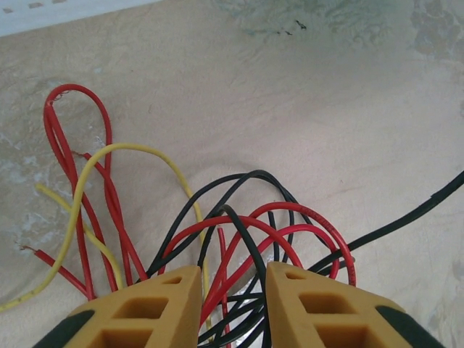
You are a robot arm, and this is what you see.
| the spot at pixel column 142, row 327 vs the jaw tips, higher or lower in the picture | Lower. |
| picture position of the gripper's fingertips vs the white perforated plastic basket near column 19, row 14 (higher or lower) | Lower. |
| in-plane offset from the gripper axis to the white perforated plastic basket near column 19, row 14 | Left: 10.5 cm, up: 8.1 cm. |
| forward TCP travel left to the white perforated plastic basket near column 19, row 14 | 8.9 cm. |
